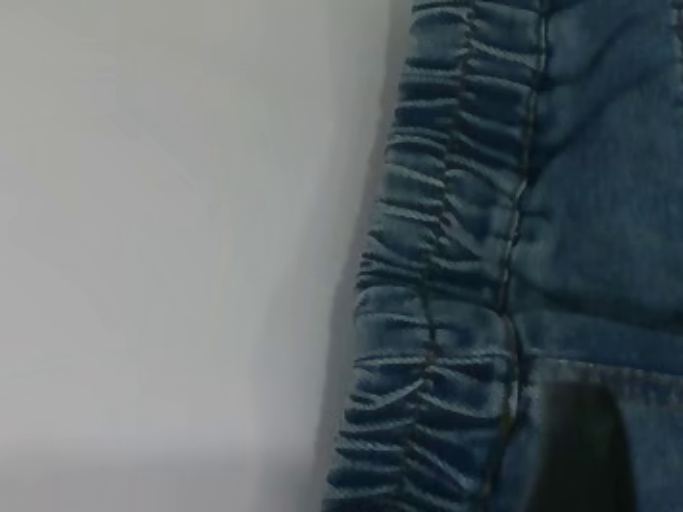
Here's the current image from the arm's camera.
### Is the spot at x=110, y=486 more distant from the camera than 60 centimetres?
nope

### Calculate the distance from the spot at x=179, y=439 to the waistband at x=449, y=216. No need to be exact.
9 centimetres

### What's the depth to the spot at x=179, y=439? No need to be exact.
32 centimetres

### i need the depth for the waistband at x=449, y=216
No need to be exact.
32 centimetres

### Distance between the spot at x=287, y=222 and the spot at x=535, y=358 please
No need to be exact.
8 centimetres

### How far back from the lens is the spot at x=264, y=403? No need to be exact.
33 centimetres

